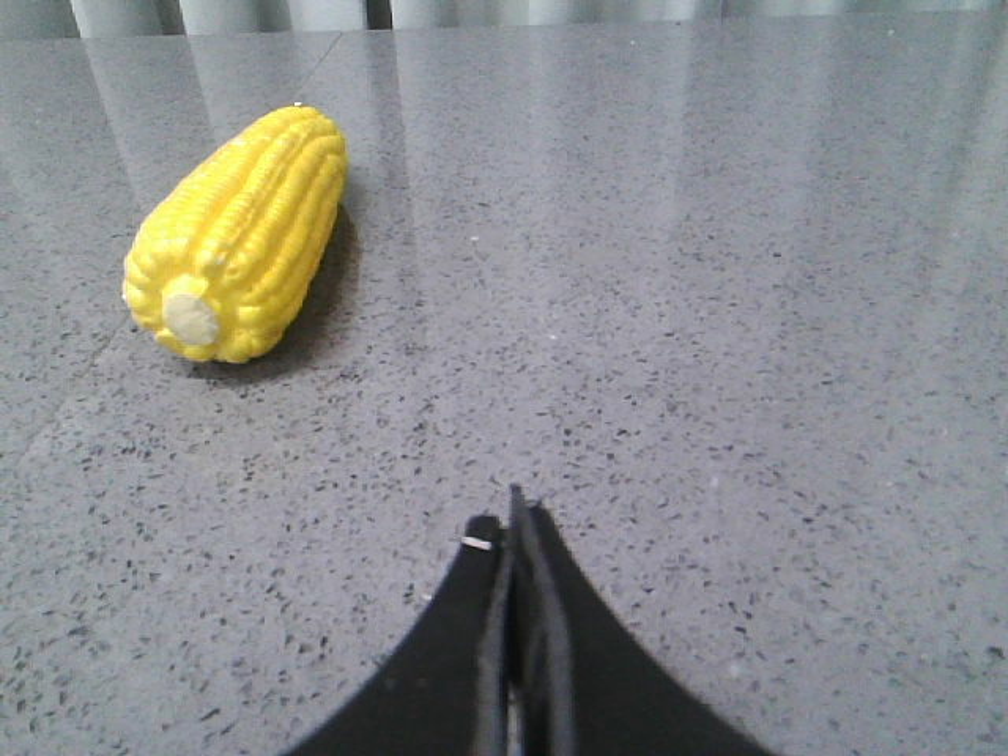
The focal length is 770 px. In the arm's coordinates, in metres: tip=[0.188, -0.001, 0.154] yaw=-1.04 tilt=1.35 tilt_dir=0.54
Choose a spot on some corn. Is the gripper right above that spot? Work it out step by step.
Corn: at (222, 260)
Where the gripper would land: (538, 753)
Error right in the image ≈ -0.080 m
Error up in the image ≈ 0.118 m
Image right, in the arm's axes = (cos(yaw), sin(yaw)) = (cos(-1.04), sin(-1.04)) = (0.506, -0.862)
Image up, in the arm's axes = (-sin(yaw), cos(yaw)) = (0.862, 0.506)
Move = error right * image right + error up * image up = -0.080 * (0.506, -0.862) + 0.118 * (0.862, 0.506) = (0.061, 0.129) m
Goal = tip + move = (0.188, -0.001) + (0.061, 0.129) = (0.249, 0.128) m
Distance to move = sqrt(0.061^2 + 0.129^2) = 0.143 m
Lined up (within 0.02 m)? 0.143 >= 0.02, so no
